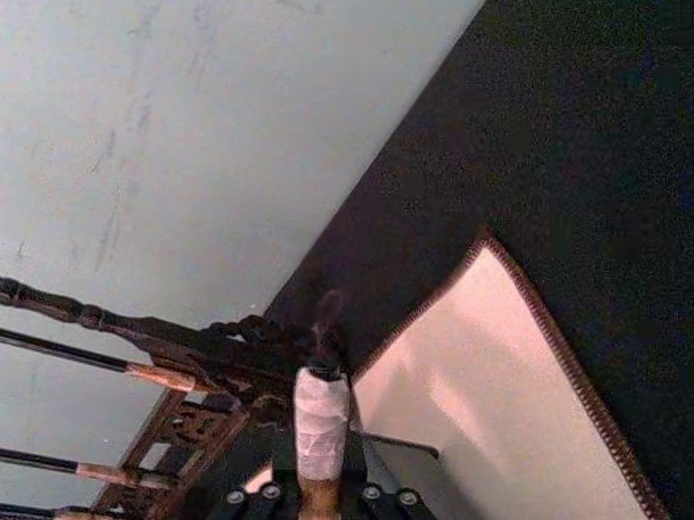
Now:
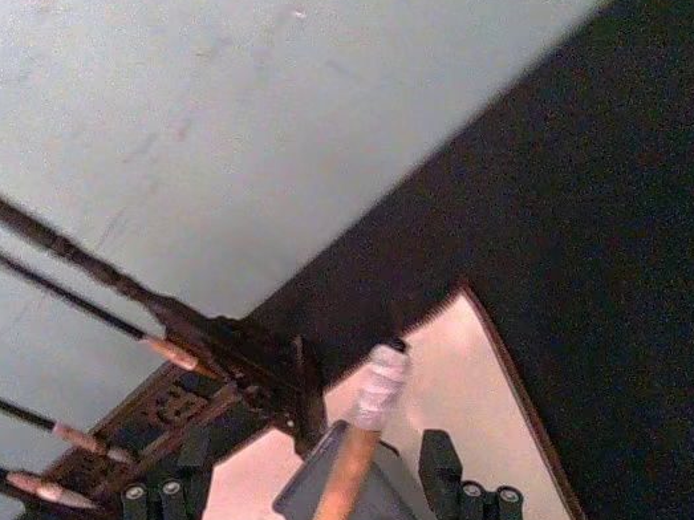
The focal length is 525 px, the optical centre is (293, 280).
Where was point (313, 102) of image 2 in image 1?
[277, 51]
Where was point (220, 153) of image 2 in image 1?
[191, 135]
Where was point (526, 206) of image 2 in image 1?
[549, 116]
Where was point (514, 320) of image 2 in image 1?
[553, 269]
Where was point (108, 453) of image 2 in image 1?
[139, 483]
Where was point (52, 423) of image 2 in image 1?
[74, 464]
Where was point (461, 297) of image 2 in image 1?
[487, 253]
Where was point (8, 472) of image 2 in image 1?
[55, 512]
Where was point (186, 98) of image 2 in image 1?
[134, 84]
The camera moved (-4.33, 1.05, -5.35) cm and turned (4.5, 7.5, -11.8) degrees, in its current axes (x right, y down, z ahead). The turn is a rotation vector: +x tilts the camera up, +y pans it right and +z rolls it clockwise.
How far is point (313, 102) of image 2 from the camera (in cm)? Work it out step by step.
Same point in image 1: (277, 51)
Lens distortion: small
Without the rotation = (277, 51) rotated by (-4.5, -7.5, 11.8) degrees = (252, 92)
Parallax in x = 252 − 313 = -61 px
Pixels from centre = 252 − 293 = -41 px
Depth = (focal length × move right − pixels from centre × move ahead) / parallax = (525 × (-4.33) − (-41) × (-5.35)) / (-61) = (-2273.25 − 219.35) / (-61) = -2492.6 / (-61) = 40.9 cm
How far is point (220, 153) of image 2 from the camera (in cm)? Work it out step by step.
Same point in image 1: (191, 135)
Lens distortion: small
Without the rotation = (191, 135) rotated by (-4.5, -7.5, 11.8) degrees = (149, 150)
Parallax in x = 149 − 220 = -71 px
Pixels from centre = 149 − 293 = -144 px
Depth = (focal length × move right − pixels from centre × move ahead) / parallax = (525 × (-4.33) − (-144) × (-5.35)) / (-71) = (-2273.25 − 770.4) / (-71) = -3043.65 / (-71) = 42.9 cm
